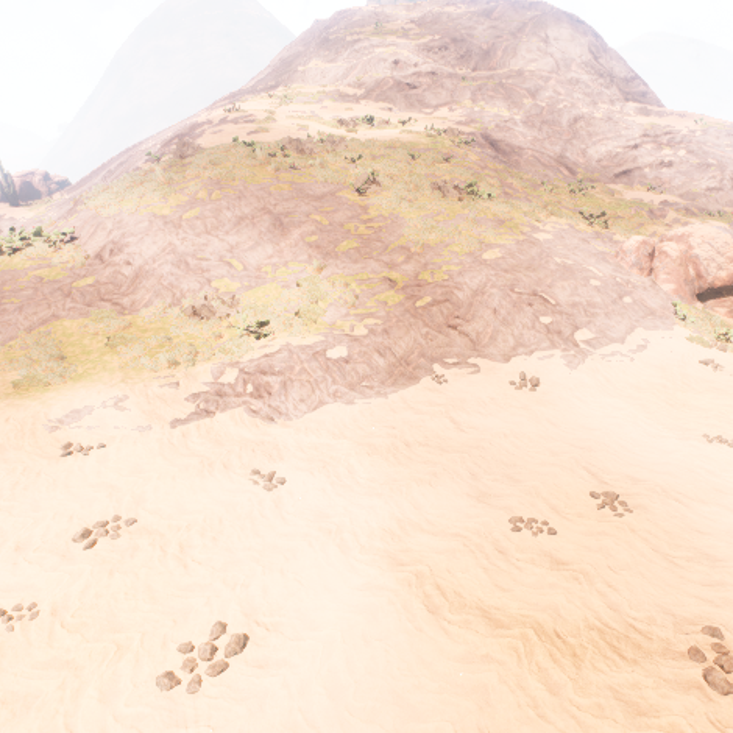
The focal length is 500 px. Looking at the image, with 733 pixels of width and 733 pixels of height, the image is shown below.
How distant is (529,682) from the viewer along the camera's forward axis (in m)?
4.29

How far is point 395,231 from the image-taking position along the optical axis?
15595 millimetres

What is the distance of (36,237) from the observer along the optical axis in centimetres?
1466

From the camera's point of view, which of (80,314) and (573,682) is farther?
(80,314)

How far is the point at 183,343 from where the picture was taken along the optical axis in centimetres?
1092

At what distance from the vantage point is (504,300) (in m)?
13.4

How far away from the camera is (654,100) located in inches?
1751

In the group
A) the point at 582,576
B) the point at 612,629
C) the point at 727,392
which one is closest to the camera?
the point at 612,629

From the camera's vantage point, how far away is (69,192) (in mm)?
50374

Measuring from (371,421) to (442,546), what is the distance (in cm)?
392

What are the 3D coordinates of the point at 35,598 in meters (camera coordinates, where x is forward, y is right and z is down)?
(5.44, -3.60, 2.54)

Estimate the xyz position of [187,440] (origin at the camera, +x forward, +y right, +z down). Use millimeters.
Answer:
(8878, -3124, 1333)

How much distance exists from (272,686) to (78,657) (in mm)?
1919

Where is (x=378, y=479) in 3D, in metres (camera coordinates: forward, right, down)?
(7.82, 0.20, 1.82)

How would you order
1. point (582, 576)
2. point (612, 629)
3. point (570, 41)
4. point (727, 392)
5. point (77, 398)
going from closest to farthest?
1. point (612, 629)
2. point (582, 576)
3. point (77, 398)
4. point (727, 392)
5. point (570, 41)

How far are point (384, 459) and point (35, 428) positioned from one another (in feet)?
18.9

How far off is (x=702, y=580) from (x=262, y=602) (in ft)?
16.7

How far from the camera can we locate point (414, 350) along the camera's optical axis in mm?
12059

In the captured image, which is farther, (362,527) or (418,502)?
(418,502)

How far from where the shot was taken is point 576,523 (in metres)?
6.65

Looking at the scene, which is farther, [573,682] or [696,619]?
[696,619]

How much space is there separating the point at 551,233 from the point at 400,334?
8236mm

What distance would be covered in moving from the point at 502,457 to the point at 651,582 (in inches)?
130
